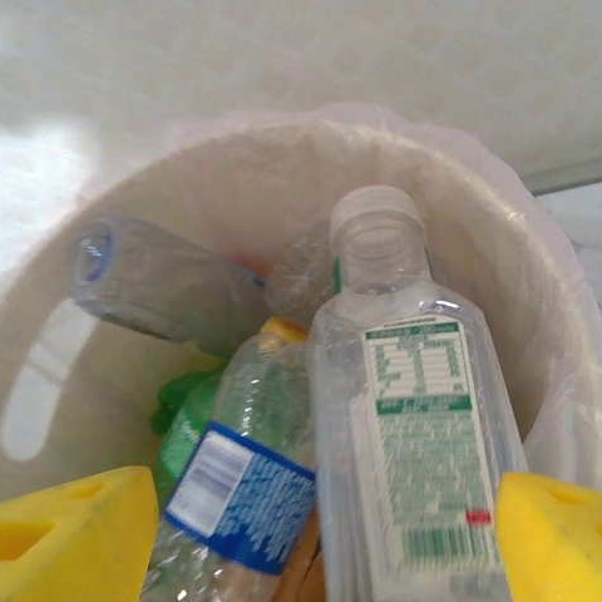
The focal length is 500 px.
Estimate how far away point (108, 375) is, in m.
0.286
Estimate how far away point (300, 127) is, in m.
0.229
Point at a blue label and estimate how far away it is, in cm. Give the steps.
Location: (237, 491)
Opposite edges: (183, 470), (301, 531)
Size in the image = √((301 − 183)² + (531 − 470)²) = 133 px
Real size ≈ 5.3 cm
Depth = focal length × real size / size in the image = 500 × 5.3 / 133 = 19.9 cm
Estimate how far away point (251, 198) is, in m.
0.275
